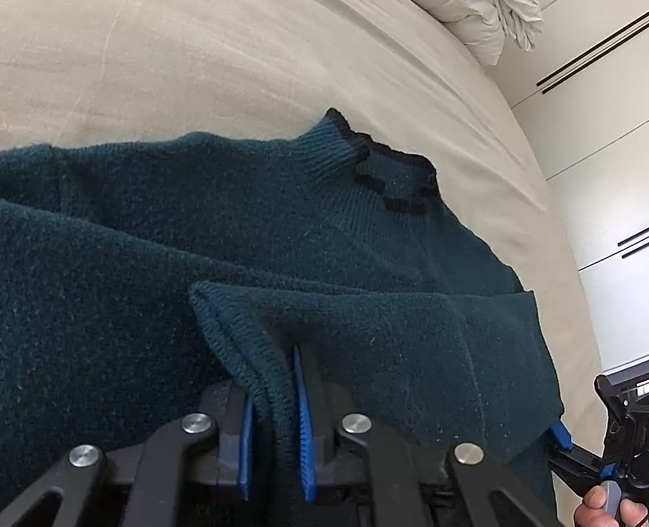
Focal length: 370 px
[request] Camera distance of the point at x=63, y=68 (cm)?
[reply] 11.8 cm
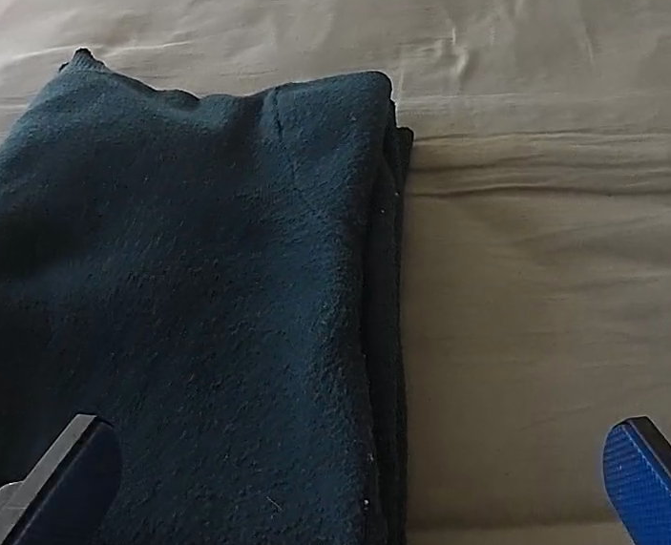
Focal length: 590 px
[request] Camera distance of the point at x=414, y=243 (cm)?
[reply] 29.7 cm
